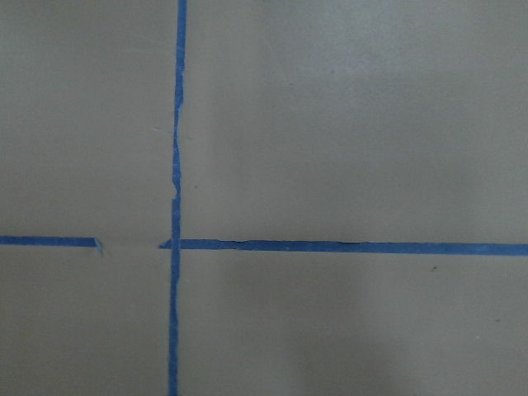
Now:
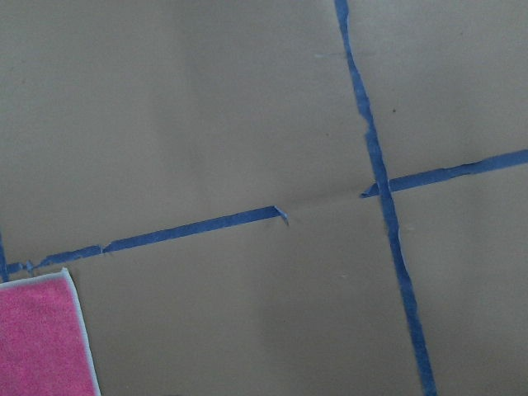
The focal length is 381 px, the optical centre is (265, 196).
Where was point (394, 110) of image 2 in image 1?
[196, 187]
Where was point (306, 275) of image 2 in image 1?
[105, 300]
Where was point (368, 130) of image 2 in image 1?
[175, 197]
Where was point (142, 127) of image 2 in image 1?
[14, 148]
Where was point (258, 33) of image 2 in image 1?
[116, 99]
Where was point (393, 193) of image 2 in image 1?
[180, 250]
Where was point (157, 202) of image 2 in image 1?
[10, 212]
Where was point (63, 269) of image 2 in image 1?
out of view
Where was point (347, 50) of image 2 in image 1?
[175, 131]
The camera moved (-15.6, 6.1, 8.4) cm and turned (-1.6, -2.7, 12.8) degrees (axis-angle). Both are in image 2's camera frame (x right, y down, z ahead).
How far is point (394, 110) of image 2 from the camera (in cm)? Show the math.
Match in image 1: (196, 187)
Lens distortion: small
Without the rotation = (196, 187) rotated by (1.6, 2.7, -12.8) degrees = (213, 190)
Shift in x = 213 − 394 = -181 px
Pixels from centre = 213 − 265 = -52 px
Depth = (focal length × move right − pixels from centre × move ahead) / shift = (381 × (-15.6) − (-52) × 8.4) / (-181) = (-5943.6 − (-436.8)) / (-181) = -5506.8 / (-181) = 30.4 cm
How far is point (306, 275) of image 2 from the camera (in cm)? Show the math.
Match in image 1: (105, 300)
Lens distortion: small
Without the rotation = (105, 300) rotated by (1.6, 2.7, -12.8) degrees = (152, 317)
Shift in x = 152 − 306 = -154 px
Pixels from centre = 152 − 265 = -113 px
Depth = (focal length × move right − pixels from centre × move ahead) / shift = (381 × (-15.6) − (-113) × 8.4) / (-154) = (-5943.6 − (-949.2)) / (-154) = -4994.4 / (-154) = 32.4 cm
